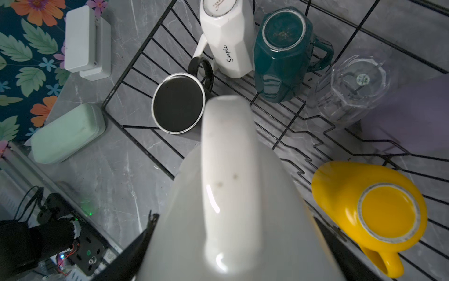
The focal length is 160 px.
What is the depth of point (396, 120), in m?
0.19
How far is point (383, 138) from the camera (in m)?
0.21
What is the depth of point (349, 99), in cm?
17.7
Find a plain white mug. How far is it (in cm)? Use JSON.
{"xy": [226, 16], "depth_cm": 19.2}
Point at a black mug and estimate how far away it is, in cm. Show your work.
Location: (181, 96)
Edges: (172, 134), (194, 57)
Size in the image = √((194 - 172)² + (134 - 57)²) = 80 px
Actual size ≈ 11.1 cm
Distance from the camera = focal length × actual size / size in the image = 160 × 11.1 / 80 = 22.2 cm
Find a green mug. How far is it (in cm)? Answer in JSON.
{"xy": [287, 40], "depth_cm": 17.1}
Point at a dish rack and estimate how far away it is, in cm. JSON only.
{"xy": [306, 145], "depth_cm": 28.5}
